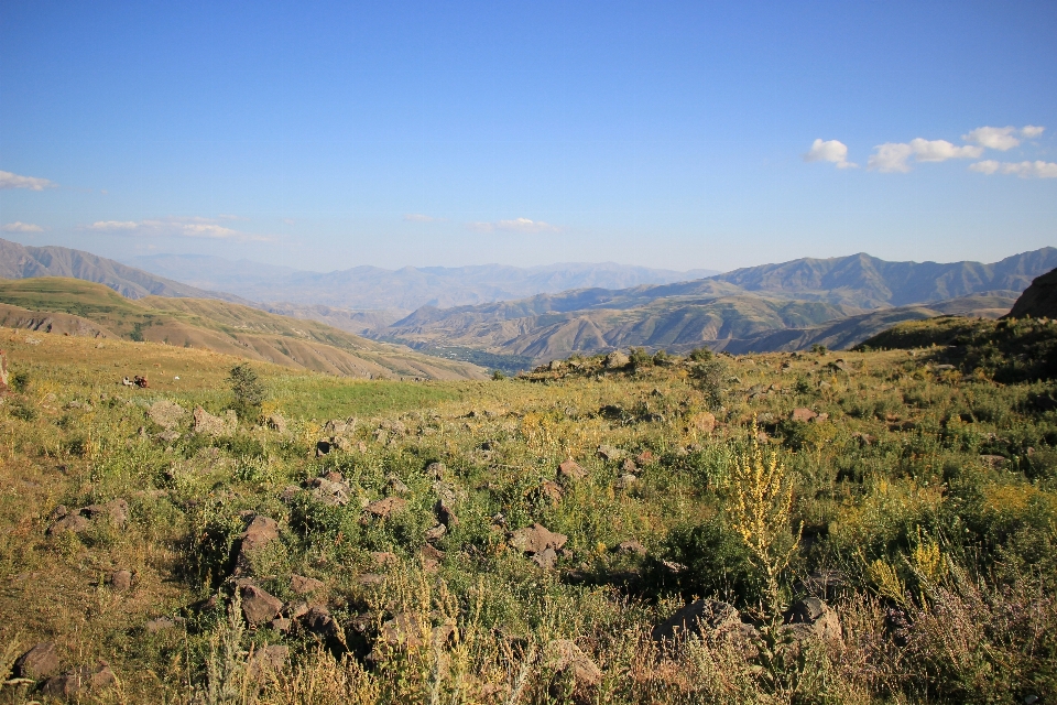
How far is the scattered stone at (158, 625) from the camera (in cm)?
560.2
